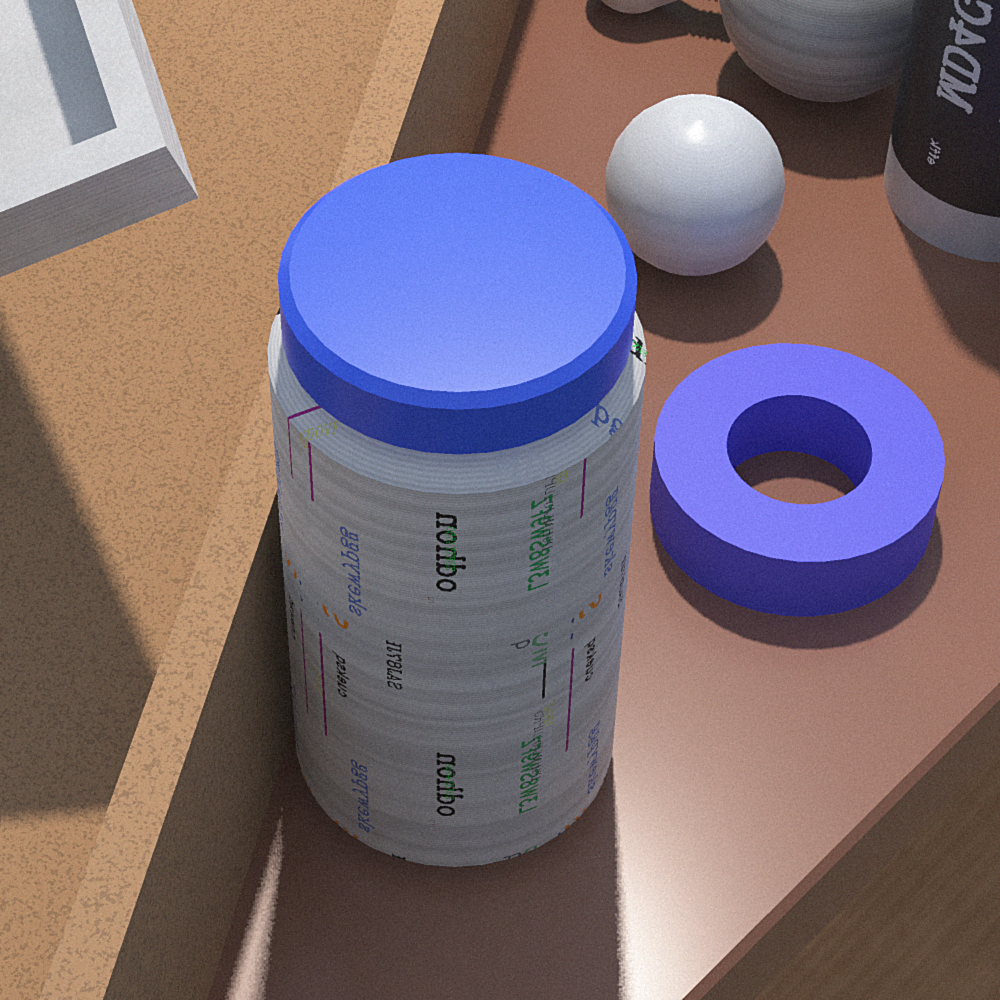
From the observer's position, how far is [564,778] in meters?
0.516

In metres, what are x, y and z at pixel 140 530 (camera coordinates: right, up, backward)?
(-0.079, -0.007, -0.583)

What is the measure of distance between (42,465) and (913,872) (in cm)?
88.6

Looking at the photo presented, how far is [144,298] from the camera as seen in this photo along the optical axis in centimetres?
62.9

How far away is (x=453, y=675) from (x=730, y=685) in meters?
0.104

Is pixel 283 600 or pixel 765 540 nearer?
pixel 283 600

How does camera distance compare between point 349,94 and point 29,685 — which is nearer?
point 29,685

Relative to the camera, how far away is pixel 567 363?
0.430 m

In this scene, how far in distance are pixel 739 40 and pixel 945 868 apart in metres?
0.817

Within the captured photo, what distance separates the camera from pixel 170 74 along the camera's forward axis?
681mm

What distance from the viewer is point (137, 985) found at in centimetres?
45.0

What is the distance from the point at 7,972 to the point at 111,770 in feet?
0.163

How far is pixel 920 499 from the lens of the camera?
571 millimetres

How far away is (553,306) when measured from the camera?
438mm

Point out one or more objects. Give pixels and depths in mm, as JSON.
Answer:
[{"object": "ball", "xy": [695, 184], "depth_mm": 609}]

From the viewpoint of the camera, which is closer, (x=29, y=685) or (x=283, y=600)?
(x=283, y=600)

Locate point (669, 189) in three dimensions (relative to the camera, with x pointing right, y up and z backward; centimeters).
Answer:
(3.9, 7.2, -61.0)

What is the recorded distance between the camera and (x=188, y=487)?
23.27 inches
